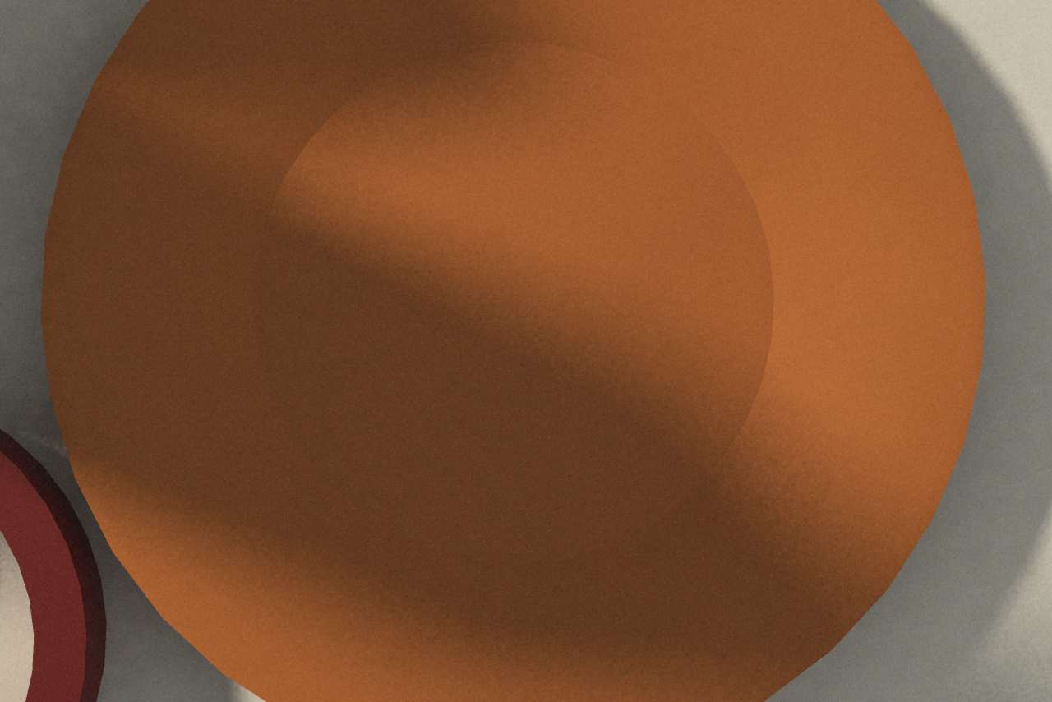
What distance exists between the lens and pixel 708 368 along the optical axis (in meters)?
0.520

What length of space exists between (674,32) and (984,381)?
9.0 cm

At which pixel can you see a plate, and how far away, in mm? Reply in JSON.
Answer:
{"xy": [513, 337], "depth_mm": 520}

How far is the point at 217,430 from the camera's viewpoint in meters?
0.515

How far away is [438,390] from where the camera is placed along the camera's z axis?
0.520 meters

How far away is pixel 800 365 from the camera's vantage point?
517 millimetres

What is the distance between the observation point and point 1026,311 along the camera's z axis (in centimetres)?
52.5

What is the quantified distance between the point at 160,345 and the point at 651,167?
9.9cm

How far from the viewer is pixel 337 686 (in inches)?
20.00

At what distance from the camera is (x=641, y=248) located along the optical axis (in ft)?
1.708

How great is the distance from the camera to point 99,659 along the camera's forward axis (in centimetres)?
51.6

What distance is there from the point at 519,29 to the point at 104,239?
8.8 centimetres

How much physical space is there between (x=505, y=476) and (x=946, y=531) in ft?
0.280

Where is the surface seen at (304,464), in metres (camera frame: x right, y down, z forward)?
(-0.042, 0.021, 0.520)

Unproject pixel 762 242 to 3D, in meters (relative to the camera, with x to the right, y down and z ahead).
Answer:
(0.045, -0.021, 0.521)
